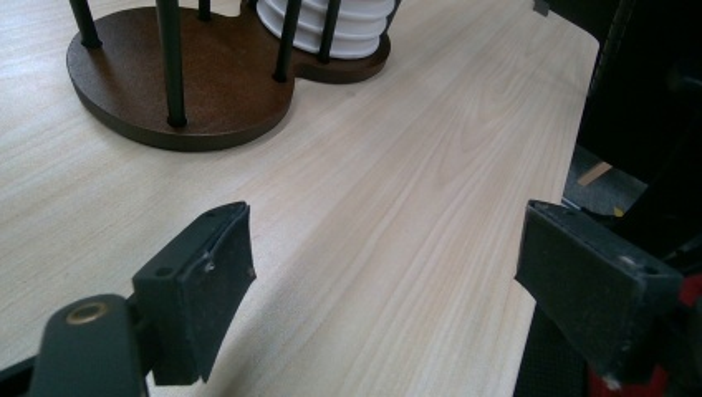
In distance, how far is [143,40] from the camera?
7.37 inches

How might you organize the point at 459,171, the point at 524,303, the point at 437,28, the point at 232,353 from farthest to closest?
1. the point at 437,28
2. the point at 459,171
3. the point at 524,303
4. the point at 232,353

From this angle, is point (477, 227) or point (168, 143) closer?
point (168, 143)

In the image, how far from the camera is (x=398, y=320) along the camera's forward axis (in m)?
0.153

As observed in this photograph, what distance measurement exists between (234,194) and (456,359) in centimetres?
12.0

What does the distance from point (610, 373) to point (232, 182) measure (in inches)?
5.88

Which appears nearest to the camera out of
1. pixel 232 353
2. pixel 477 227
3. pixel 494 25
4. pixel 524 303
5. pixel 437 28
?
pixel 232 353

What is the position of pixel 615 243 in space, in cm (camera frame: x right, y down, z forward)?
(5.5, 0.9, 7.4)

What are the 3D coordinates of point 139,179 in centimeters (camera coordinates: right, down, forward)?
(-9.1, -0.8, 15.4)

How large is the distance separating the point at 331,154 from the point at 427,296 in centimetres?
8.9

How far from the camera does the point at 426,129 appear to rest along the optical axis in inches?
9.29

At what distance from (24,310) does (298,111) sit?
0.485 feet

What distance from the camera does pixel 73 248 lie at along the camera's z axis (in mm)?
130

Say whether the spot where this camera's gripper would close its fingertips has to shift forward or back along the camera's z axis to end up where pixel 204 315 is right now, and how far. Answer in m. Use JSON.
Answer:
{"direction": "back", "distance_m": 0.044}

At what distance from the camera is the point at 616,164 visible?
136.4cm

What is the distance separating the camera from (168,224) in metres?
0.146

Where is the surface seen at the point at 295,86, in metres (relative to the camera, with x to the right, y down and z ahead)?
(-0.034, -0.069, 0.220)

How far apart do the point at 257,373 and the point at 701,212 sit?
1.624 feet

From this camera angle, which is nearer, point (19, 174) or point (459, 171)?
point (19, 174)

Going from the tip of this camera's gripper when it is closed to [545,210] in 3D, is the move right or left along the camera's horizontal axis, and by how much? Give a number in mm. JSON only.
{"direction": "right", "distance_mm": 39}

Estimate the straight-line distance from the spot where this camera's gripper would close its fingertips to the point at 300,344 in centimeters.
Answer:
6.0

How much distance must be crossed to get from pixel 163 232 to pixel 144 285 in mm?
92

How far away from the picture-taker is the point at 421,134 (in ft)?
0.758

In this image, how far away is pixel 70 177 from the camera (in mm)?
144

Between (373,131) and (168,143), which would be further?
(373,131)

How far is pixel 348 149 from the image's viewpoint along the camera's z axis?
0.202 meters

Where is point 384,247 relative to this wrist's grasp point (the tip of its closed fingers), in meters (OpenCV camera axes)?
(0.006, 0.016, 0.059)
